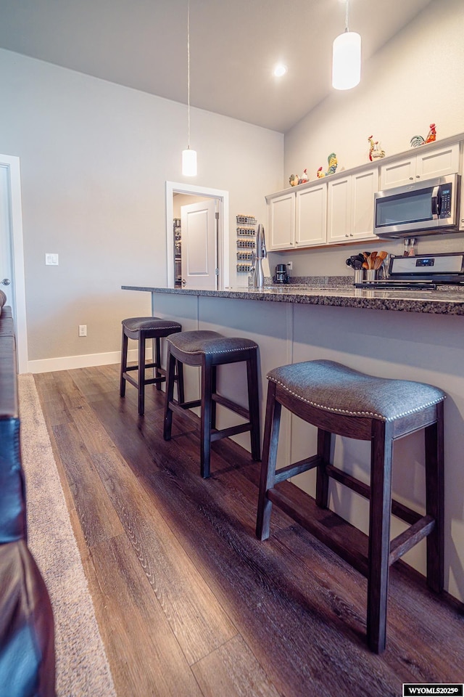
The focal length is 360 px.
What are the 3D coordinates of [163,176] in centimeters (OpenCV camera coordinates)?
(-82, -206, 431)

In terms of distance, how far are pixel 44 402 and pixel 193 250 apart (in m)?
3.13

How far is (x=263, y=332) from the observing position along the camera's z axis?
1.74m

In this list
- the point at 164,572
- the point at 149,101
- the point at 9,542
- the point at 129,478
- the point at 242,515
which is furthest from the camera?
the point at 149,101

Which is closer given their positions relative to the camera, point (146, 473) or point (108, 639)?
point (108, 639)

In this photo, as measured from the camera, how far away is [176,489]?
163 centimetres

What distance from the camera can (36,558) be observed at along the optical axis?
3.93 feet

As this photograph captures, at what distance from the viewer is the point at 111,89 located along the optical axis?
12.7 ft

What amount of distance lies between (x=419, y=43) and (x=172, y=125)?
266cm

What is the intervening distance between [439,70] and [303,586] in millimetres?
4294

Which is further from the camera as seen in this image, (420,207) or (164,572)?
(420,207)

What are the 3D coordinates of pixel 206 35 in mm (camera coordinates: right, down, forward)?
(-232, -2899, 3334)

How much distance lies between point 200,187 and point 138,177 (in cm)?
81

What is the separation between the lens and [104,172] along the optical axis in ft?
12.9

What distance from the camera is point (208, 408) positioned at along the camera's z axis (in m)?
1.68

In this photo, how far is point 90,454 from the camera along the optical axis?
1962 mm

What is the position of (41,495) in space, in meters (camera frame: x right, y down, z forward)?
(-0.83, 0.64, 1.57)

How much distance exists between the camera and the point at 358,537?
1.29 metres

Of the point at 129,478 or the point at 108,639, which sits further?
the point at 129,478

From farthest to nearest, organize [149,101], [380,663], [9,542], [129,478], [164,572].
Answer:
[149,101]
[129,478]
[164,572]
[380,663]
[9,542]

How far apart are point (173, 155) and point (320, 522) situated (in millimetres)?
4346

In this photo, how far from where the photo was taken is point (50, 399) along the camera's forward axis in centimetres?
288

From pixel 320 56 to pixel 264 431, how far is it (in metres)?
4.23
